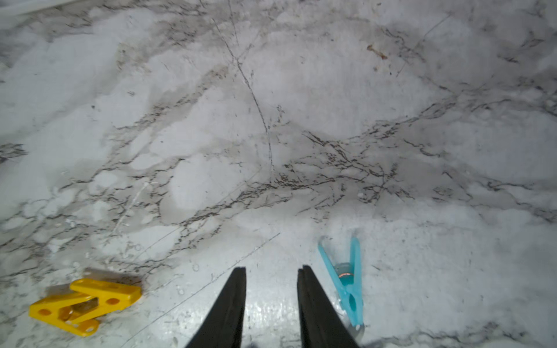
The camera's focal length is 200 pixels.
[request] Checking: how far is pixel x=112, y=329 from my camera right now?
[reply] 16.4 cm
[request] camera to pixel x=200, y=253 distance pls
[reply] 16.2 cm
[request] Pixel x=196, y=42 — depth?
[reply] 17.3 cm
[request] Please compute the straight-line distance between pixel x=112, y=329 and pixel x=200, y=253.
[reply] 9.7 cm
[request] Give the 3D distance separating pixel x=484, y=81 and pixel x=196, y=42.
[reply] 23.9 cm
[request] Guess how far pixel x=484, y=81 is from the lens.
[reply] 15.3 cm
